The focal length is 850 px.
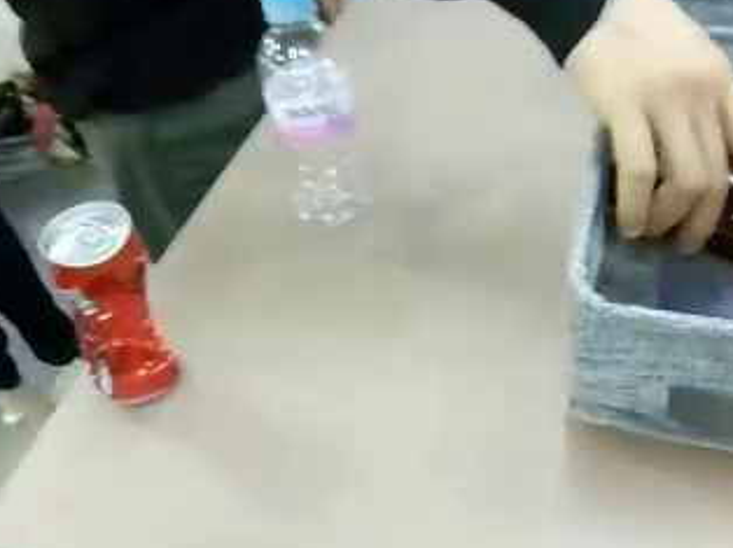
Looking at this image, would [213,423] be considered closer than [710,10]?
Yes

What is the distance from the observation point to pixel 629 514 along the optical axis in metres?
0.372

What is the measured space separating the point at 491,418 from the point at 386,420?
5.7 cm

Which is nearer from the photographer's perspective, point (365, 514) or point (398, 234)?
point (365, 514)

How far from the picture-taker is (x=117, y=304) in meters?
0.467

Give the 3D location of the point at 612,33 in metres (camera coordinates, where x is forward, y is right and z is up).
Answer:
(0.401, 0.123, 0.121)

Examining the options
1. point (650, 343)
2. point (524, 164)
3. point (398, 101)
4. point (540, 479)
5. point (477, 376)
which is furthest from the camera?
point (398, 101)

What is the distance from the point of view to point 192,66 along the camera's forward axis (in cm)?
81.5

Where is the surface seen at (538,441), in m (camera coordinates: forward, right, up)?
(0.415, 0.088, -0.083)

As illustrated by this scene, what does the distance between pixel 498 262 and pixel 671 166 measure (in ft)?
0.502

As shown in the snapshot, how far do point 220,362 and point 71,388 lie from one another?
0.349ft

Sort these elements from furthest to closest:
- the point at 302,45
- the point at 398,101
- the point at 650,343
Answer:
the point at 398,101
the point at 302,45
the point at 650,343

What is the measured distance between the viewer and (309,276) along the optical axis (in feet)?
1.830

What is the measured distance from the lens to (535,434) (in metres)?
0.419

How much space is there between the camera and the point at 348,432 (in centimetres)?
44.9

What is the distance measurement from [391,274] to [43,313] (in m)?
1.377

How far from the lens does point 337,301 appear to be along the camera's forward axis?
1.749 feet

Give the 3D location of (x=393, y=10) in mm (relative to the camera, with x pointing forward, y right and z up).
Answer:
(855, 32, 275)

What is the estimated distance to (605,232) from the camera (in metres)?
0.441

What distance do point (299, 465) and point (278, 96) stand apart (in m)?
0.232

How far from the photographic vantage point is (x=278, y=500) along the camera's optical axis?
42.5cm

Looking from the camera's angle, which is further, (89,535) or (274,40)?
(274,40)

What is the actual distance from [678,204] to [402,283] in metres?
0.188
